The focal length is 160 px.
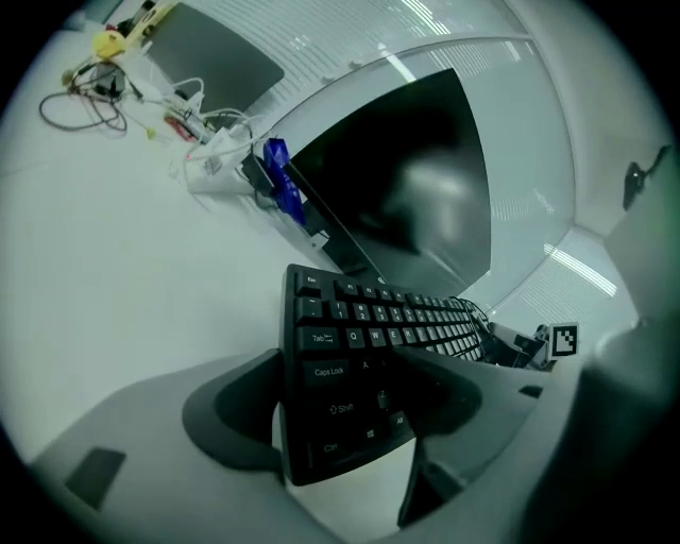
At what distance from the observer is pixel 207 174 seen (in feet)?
0.523

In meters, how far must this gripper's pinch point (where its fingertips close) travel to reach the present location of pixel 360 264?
0.344

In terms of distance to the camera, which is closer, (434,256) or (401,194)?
(401,194)

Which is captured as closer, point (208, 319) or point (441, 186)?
point (208, 319)

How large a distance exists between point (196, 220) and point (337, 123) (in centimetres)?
22.8

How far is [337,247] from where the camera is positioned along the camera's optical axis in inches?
18.43

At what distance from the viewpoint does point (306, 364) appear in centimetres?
8.6

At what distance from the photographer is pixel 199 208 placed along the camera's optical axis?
0.168 m

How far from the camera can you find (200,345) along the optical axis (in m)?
0.097

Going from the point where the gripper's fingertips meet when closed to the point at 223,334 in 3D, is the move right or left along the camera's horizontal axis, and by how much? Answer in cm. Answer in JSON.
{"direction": "left", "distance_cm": 11.3}

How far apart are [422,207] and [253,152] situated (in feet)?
1.128

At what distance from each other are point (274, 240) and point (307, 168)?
0.504 ft

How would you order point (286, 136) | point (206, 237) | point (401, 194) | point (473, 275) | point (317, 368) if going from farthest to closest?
point (473, 275) → point (286, 136) → point (401, 194) → point (206, 237) → point (317, 368)

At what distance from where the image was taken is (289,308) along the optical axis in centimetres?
10.4

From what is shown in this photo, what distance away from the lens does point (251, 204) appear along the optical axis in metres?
0.296

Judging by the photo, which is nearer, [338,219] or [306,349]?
[306,349]

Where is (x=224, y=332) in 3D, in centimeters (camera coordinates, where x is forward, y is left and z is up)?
(12.4, 10.5, -5.5)

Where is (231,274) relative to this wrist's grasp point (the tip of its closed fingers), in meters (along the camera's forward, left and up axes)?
(0.059, 0.136, 0.050)

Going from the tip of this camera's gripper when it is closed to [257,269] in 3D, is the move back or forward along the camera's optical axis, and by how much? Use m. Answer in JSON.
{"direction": "forward", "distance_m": 0.106}

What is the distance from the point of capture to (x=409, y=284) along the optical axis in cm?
39.8

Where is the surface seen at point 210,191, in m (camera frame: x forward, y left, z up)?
(0.200, 0.204, 0.128)

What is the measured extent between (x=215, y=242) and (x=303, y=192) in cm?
14.2

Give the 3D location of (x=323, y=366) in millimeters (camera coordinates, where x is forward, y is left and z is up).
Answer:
(89, 10, -57)

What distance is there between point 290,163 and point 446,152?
274 millimetres

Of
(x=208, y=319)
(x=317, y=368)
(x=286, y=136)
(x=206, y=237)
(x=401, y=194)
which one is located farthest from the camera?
(x=286, y=136)

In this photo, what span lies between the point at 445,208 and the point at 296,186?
0.972 feet

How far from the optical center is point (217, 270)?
6.04 inches
